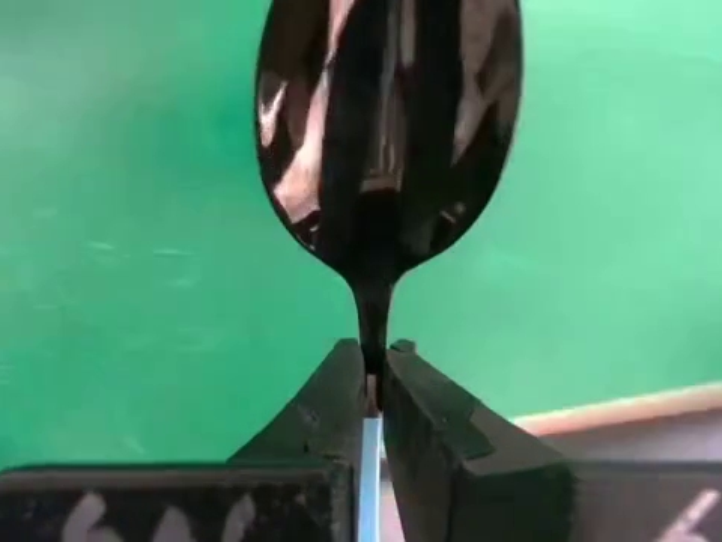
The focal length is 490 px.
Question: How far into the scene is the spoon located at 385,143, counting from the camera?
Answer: 8.8 centimeters, roughly.

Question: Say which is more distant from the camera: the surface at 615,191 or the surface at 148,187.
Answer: The surface at 615,191 is more distant.

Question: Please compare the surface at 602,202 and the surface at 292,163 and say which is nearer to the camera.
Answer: The nearer one is the surface at 292,163.

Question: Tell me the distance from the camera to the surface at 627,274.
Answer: It's about 20.9 centimeters away.

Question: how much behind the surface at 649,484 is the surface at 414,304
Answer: About 16.4 centimeters.

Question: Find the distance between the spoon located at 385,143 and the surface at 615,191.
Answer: About 13.4 centimeters apart.

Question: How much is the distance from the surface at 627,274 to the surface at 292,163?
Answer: I get 17.2 centimeters.

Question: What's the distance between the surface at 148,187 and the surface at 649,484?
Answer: Around 15.6 centimeters, point to point.

